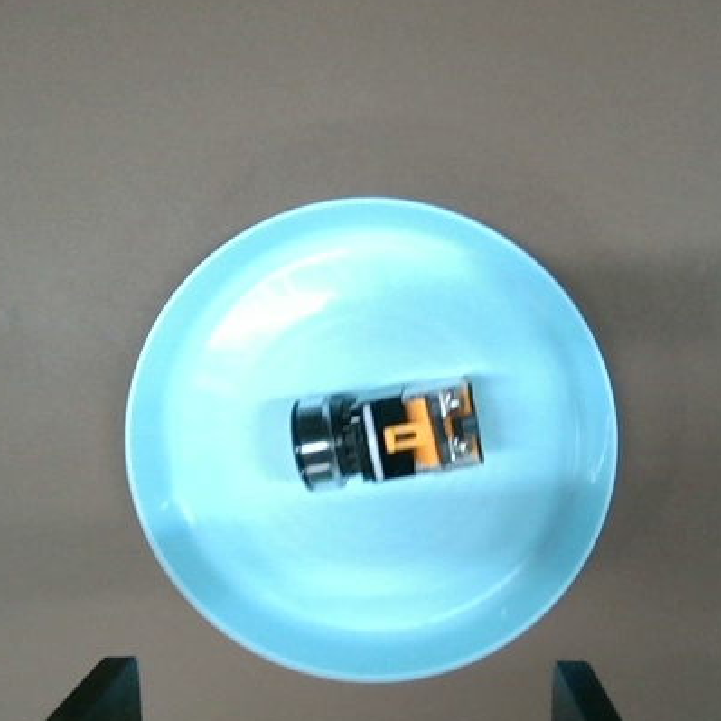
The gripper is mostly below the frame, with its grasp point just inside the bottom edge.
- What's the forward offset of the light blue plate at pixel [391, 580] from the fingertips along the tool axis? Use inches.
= 4.8
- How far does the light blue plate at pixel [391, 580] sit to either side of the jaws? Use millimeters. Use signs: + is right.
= 10
